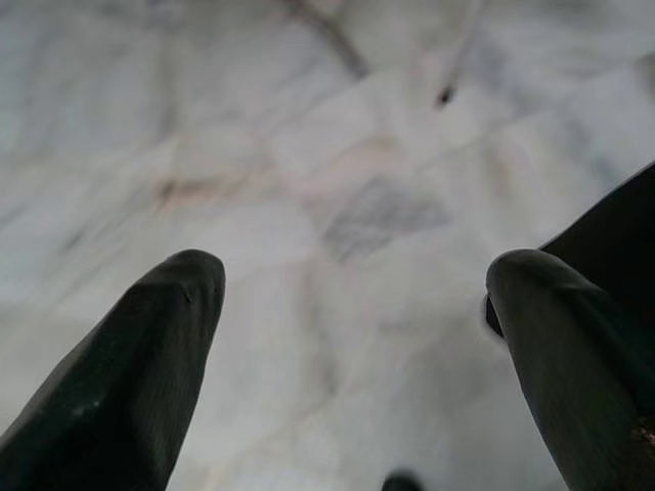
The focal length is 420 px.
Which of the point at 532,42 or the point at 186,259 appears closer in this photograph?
the point at 186,259

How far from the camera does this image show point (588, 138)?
88.0cm

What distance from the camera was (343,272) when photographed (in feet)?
2.594

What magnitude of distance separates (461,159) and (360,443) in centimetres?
58.0

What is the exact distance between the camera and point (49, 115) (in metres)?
0.924

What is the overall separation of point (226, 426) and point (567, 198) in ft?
2.523

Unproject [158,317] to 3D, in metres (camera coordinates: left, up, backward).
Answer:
(0.027, -0.011, -0.066)

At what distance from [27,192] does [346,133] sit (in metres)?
0.680

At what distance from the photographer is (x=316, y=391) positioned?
70.0cm

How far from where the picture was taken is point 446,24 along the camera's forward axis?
998 millimetres

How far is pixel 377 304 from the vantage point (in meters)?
0.764

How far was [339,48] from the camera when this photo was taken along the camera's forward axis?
0.971 metres

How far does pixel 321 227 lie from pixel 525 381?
29.25 inches

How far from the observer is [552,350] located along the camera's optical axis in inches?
2.90

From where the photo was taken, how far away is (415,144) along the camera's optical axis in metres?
0.879

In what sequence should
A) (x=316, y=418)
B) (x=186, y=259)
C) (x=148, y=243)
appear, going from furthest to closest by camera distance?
(x=148, y=243) > (x=316, y=418) > (x=186, y=259)

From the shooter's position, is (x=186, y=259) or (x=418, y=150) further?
(x=418, y=150)

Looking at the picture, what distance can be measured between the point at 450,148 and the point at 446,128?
0.166 feet

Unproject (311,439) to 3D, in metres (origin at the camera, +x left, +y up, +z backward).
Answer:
(0.031, -0.306, -0.673)

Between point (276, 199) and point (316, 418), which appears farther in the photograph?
point (276, 199)

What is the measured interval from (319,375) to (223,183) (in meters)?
0.430

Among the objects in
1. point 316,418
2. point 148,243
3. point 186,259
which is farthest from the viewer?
point 148,243

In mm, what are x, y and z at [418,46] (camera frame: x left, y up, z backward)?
(-204, 474, -972)
